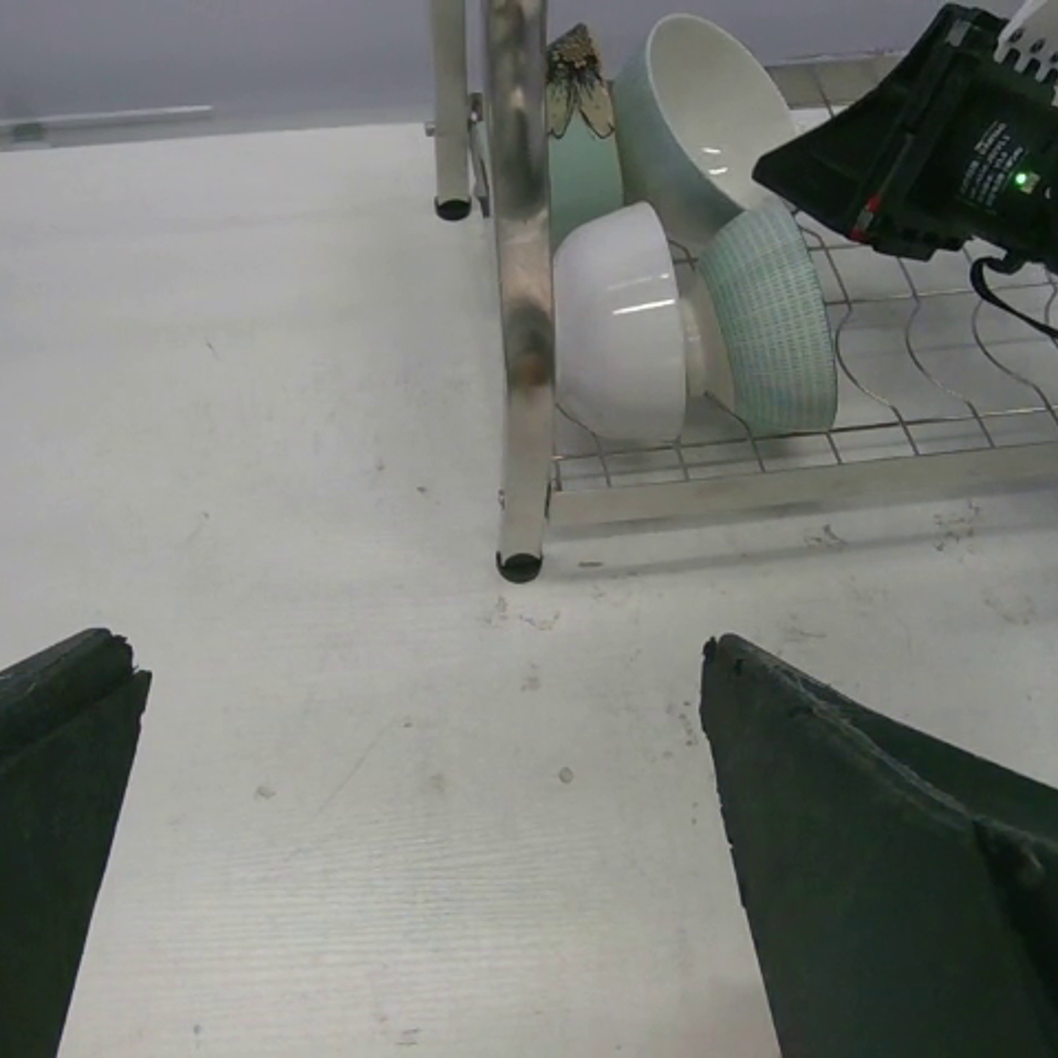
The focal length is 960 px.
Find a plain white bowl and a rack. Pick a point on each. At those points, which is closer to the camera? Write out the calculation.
Plain white bowl: pixel (624, 351), depth ≈ 40.4 cm
Rack: pixel (962, 386), depth ≈ 53.6 cm
Compare the depths: 40.4 < 53.6
Closer to the camera: plain white bowl
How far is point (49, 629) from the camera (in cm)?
47.4
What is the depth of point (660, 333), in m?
0.398
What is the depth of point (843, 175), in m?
0.429
